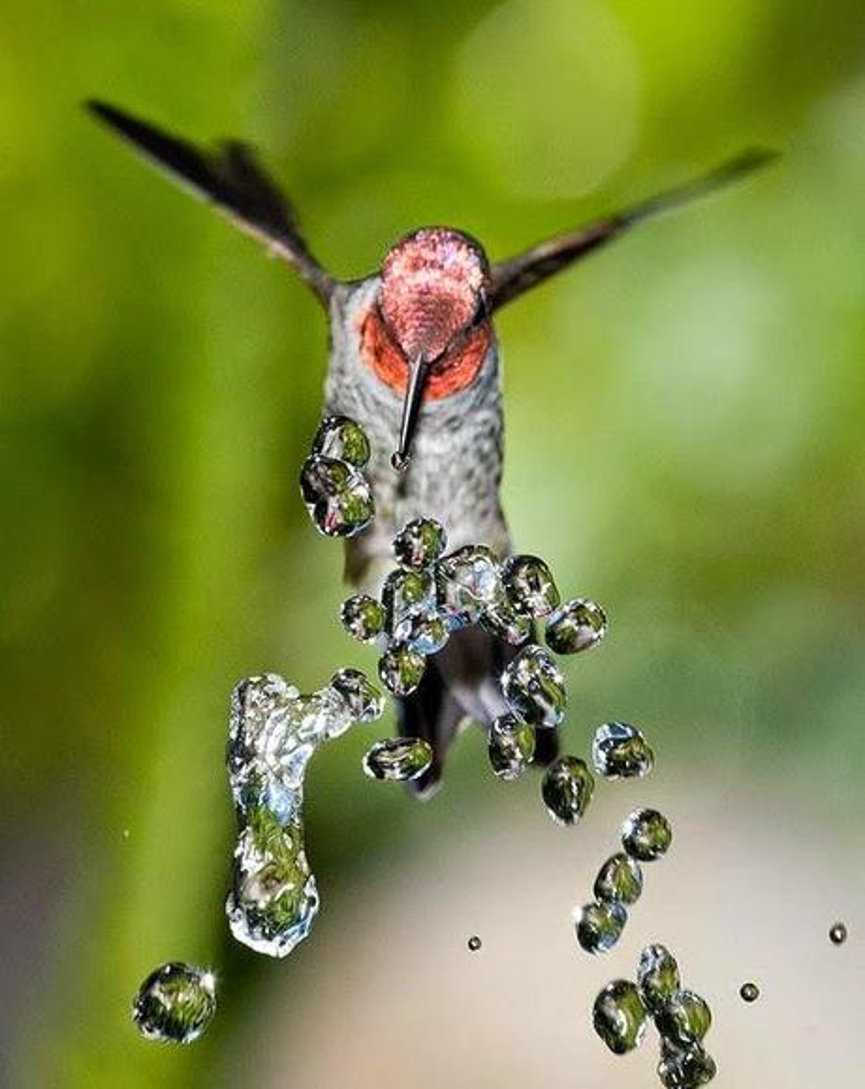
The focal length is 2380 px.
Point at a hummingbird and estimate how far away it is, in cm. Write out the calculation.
Pixel: (414, 384)
Edge pixels: (239, 142), (538, 762)
Apparent size = sqrt((538 - 239)^2 + (762 - 142)^2) = 688 px
Physical size: about 10.5 cm
Distance from the camera = focal length * physical size / apparent size = 2380 * 10.5 / 688 = 36.3 cm
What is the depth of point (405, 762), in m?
0.39
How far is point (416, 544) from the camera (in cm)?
36.7
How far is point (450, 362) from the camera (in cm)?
34.9
